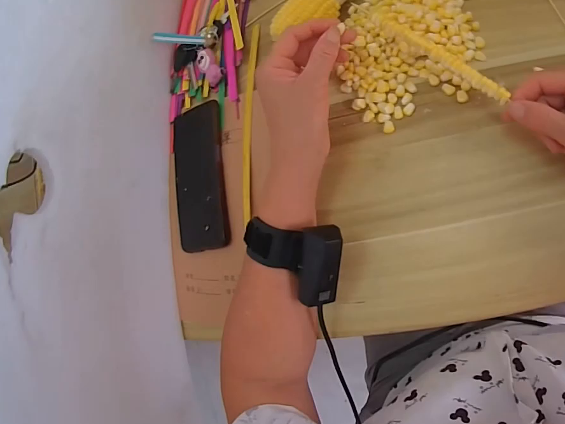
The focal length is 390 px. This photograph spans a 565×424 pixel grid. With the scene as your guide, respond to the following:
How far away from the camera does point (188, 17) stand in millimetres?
464

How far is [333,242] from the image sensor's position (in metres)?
0.309

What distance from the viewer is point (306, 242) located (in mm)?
316

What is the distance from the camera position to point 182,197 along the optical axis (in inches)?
17.57

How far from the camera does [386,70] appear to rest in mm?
349

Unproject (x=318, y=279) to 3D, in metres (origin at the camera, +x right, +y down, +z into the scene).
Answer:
(0.028, 0.055, 0.321)

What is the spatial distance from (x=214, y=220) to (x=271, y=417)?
0.670 ft

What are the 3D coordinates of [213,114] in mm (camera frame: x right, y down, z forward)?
(-83, -104, 430)

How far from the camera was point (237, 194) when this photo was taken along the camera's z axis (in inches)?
16.15

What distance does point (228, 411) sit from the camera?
348mm

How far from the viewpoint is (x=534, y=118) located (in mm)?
232

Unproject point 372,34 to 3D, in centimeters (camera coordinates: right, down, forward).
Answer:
(8.2, -17.6, 35.3)

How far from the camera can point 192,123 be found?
1.465 feet
